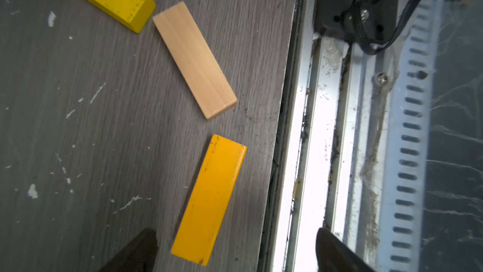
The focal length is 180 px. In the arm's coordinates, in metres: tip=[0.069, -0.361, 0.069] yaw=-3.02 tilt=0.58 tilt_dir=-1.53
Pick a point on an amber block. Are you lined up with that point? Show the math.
Amber block: at (209, 200)
Going straight down, the gripper lands at: (227, 209)
Gap right in the picture ≈ -0.015 m
Gap up in the picture ≈ 0.011 m
Picture right, in the arm's axes = (cos(yaw), sin(yaw)) = (cos(-3.02), sin(-3.02)) = (-0.993, -0.121)
Picture up, in the arm's axes = (-sin(yaw), cos(yaw)) = (0.121, -0.993)
Move = gap right × picture right + gap up × picture up = -0.015 × (-0.993, -0.121) + 0.011 × (0.121, -0.993) = (0.016, -0.009) m
Target = tip + move = (0.069, -0.361) + (0.016, -0.009) = (0.085, -0.370) m
Length of the move = √(0.016² + (-0.009)²) = 0.018 m
Lined up (within 0.02 m)? 0.018 < 0.02, so yes
